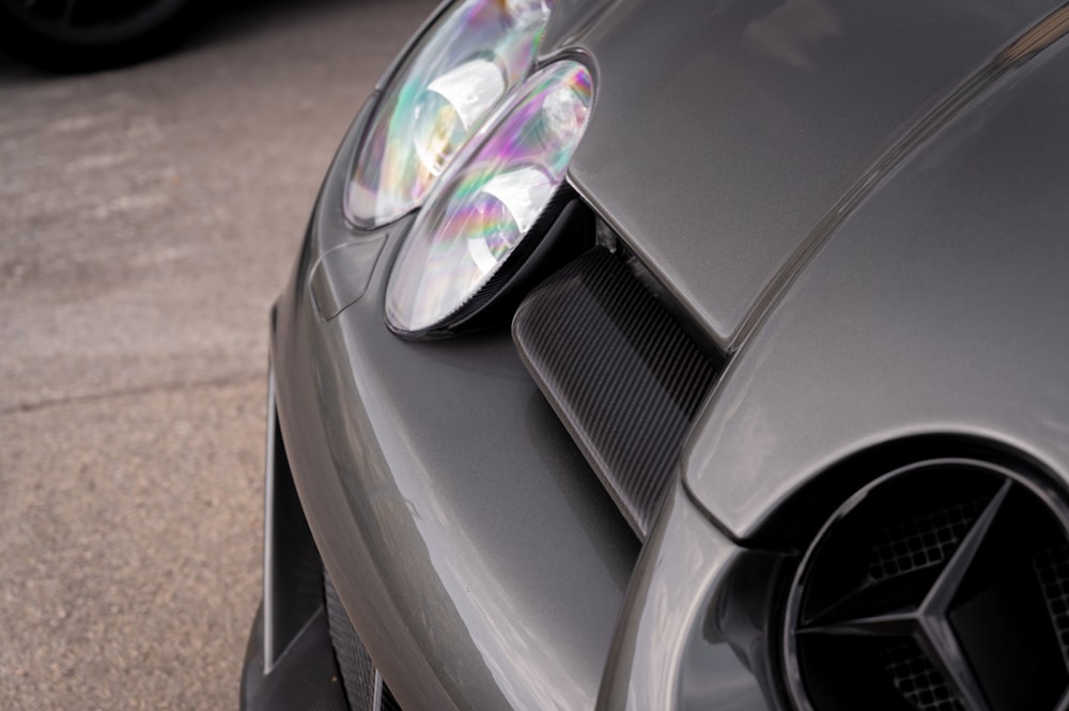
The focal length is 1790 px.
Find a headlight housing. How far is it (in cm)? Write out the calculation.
Pixel: (489, 203)
Edges: (403, 334), (581, 64)
Size in pixels = sqrt((581 - 403)^2 + (334 - 64)^2) = 323 px
Real size: about 24.2 cm
Distance = focal length * real size / size in pixels = 1790 * 24.2 / 323 = 134.1 cm
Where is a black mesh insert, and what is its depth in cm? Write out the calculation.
Pixel: (922, 539)
Edges: (869, 569), (982, 505)
Size in pixels = sqrt((982 - 869)^2 + (569 - 505)^2) = 130 px
Real size: about 7.5 cm
Distance = focal length * real size / size in pixels = 1790 * 7.5 / 130 = 103.3 cm
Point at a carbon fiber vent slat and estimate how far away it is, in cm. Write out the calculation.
Pixel: (615, 375)
Edges: (570, 264), (649, 529)
Size in pixels = sqrt((649 - 570)^2 + (529 - 264)^2) = 277 px
Real size: about 18.8 cm
Distance = focal length * real size / size in pixels = 1790 * 18.8 / 277 = 121.5 cm
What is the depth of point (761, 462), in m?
1.045
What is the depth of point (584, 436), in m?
1.180
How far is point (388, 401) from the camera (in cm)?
126.1
